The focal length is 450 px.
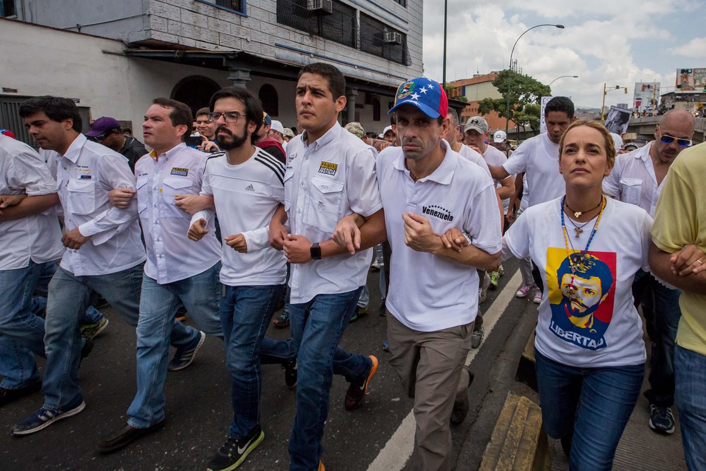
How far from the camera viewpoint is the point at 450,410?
221cm

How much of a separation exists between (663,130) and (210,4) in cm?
1361

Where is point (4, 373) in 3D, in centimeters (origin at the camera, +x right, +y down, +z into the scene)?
(-271, 107, 346)

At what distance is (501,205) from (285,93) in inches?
612

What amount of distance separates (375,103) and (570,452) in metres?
22.7

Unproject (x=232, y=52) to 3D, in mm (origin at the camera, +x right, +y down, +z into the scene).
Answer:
(-3171, -4830, 11734)

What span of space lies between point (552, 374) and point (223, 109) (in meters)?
2.46

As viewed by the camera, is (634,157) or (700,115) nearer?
(634,157)

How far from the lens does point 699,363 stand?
1.68 meters

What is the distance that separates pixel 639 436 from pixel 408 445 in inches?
61.2

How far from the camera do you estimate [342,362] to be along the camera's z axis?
3.04 metres

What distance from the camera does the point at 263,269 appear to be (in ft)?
9.18

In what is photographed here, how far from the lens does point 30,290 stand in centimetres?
345

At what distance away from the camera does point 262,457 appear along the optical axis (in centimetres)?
281

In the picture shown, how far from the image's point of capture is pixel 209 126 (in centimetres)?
604

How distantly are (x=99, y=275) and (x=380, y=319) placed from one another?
9.45ft

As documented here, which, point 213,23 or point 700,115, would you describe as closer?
point 213,23

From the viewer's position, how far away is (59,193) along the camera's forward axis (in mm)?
3447

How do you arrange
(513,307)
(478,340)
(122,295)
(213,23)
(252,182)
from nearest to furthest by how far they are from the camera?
(252,182), (122,295), (478,340), (513,307), (213,23)

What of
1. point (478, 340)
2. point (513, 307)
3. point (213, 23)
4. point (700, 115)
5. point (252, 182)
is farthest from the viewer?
point (700, 115)

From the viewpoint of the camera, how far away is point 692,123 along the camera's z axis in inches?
125

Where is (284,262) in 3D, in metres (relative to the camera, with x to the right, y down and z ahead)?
(-0.44, 0.17, 2.88)

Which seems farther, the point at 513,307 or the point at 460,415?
the point at 513,307
